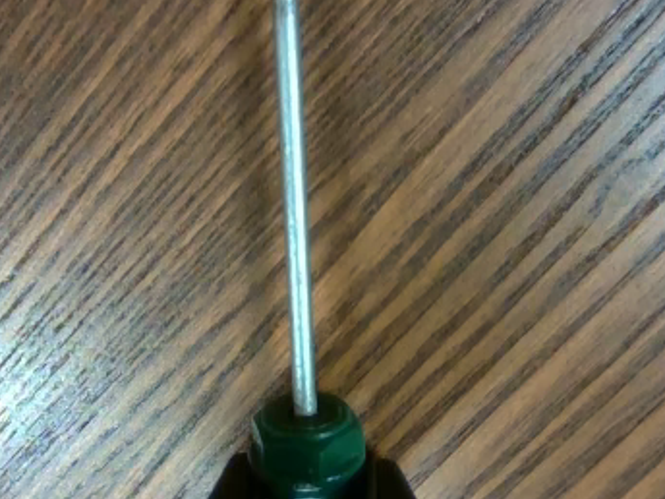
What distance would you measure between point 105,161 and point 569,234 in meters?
0.063

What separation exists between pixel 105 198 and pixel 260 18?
31 mm

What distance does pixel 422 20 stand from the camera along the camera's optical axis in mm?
78

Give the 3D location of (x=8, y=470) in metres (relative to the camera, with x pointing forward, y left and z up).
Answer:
(0.097, 0.051, -0.035)

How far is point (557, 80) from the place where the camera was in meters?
0.081

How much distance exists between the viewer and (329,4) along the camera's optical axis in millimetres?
78

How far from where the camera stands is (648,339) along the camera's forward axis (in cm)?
9.1

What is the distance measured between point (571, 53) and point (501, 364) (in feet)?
0.143

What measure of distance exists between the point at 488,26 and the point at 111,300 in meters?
0.063

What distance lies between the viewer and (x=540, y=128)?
8.2 cm

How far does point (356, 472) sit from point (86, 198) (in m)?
0.052

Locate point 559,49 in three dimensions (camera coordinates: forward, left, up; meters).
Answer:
(0.080, -0.028, 0.025)

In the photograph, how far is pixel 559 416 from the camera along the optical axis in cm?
9.5

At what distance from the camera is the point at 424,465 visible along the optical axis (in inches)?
3.81

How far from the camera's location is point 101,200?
0.277 ft

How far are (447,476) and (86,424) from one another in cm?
5.6

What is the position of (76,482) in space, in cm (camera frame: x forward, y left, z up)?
(9.7, 4.1, -3.7)

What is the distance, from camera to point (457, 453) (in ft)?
0.316
